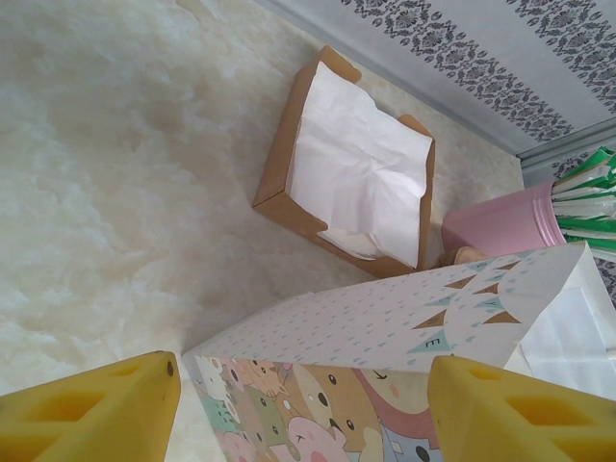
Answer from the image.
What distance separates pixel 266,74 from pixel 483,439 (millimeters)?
about 448 millimeters
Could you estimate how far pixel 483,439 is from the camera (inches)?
about 2.7 inches
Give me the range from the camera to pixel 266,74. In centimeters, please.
about 44.7 centimeters
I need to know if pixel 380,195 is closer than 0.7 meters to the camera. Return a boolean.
true
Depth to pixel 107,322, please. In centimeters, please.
about 29.1 centimeters
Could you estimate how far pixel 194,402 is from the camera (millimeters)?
about 315 millimeters
